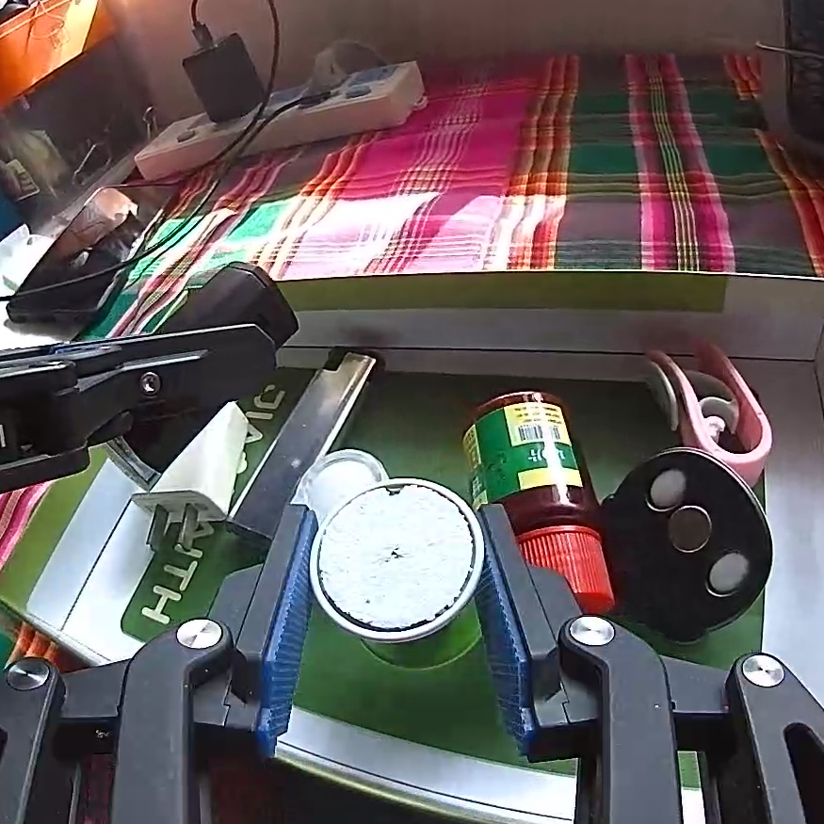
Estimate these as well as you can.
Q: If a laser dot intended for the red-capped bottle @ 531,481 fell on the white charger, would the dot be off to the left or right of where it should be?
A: left
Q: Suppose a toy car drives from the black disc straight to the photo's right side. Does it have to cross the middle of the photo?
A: no
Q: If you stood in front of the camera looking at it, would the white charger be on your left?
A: no
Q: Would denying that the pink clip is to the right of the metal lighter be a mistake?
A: yes
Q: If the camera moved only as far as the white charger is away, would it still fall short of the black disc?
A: no
